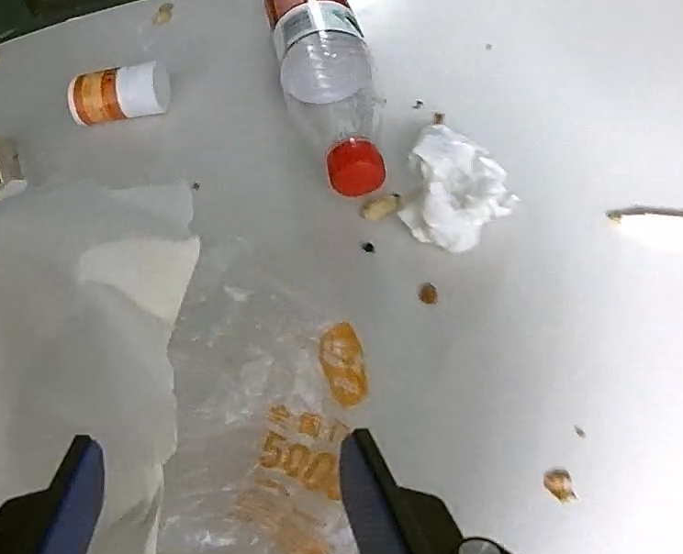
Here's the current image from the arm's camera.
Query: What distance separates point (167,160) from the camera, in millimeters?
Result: 369 millimeters
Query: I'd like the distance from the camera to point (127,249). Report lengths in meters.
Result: 0.145 meters
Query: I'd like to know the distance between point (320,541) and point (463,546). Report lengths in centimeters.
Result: 18.0 centimeters
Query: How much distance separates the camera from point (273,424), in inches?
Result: 10.3 inches
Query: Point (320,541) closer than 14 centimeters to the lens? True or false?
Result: false
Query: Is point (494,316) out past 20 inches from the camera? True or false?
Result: false
